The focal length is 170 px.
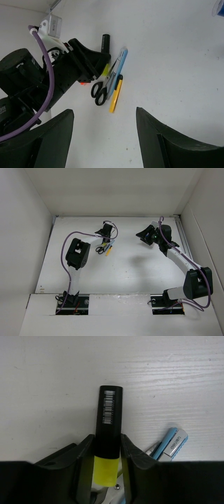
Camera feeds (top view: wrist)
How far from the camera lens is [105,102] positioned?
0.459 metres

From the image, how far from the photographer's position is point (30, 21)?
818mm

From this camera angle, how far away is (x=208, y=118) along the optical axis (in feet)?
0.833

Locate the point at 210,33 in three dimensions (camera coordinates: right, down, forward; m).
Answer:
(0.144, -0.074, 0.250)

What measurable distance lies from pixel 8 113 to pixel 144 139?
261mm

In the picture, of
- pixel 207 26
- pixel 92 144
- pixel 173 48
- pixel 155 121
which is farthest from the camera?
pixel 92 144

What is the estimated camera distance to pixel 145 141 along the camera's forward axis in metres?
0.107

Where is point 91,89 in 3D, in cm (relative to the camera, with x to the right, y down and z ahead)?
(-6.3, 1.7, 51.5)

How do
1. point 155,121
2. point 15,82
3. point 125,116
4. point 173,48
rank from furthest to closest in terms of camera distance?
point 125,116
point 173,48
point 15,82
point 155,121

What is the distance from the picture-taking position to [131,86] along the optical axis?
0.381m

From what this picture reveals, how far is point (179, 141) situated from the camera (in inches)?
2.96

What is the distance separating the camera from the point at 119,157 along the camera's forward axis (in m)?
0.423

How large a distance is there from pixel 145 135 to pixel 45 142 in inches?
2.37

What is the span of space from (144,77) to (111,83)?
4.16 inches

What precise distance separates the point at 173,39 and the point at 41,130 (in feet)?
0.887

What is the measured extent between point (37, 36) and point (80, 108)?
0.327 metres

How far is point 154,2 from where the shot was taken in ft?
1.065

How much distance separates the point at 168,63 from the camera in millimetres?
306

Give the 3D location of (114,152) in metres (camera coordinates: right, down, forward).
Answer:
(0.006, 0.177, 0.436)

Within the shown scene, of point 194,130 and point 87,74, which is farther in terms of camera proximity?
point 87,74

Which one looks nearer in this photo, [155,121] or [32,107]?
[155,121]

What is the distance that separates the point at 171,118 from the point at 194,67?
3.80 inches

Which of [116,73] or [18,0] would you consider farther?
[18,0]
